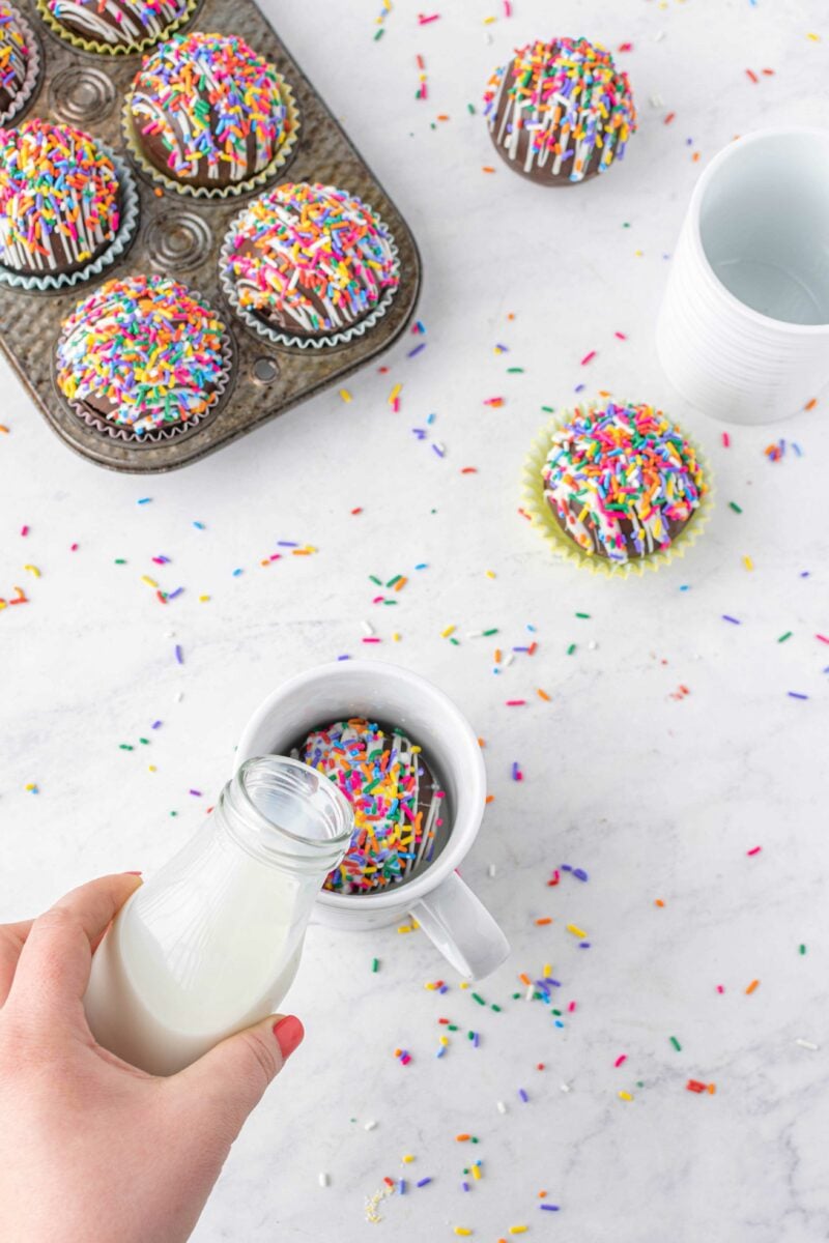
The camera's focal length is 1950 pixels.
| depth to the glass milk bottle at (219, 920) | 22.3 inches. |
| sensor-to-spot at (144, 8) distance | 29.9 inches. |
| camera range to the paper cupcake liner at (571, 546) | 29.3 inches. |
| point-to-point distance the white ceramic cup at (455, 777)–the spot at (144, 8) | 12.8 inches. |
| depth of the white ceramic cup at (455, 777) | 27.1 inches. |
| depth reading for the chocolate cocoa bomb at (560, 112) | 29.6 inches. |
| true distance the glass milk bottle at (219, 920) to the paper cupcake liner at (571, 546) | 9.5 inches. |
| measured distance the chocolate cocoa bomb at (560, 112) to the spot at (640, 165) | 2.3 inches. |
